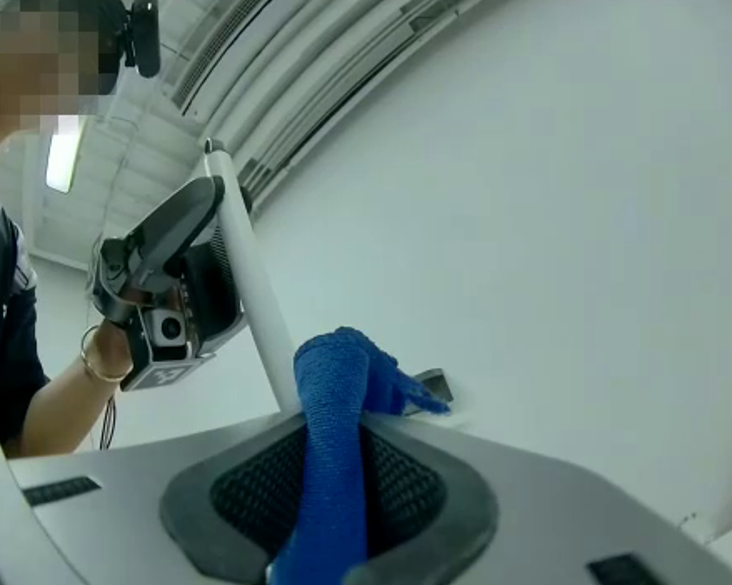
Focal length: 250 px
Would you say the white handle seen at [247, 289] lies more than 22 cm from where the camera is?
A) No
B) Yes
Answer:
A
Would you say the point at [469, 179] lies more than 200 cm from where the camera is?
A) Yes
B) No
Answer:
B
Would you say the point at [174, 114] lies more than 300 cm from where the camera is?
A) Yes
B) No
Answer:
B
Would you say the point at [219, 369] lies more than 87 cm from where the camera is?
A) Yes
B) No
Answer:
A
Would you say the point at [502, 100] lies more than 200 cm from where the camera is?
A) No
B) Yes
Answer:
A
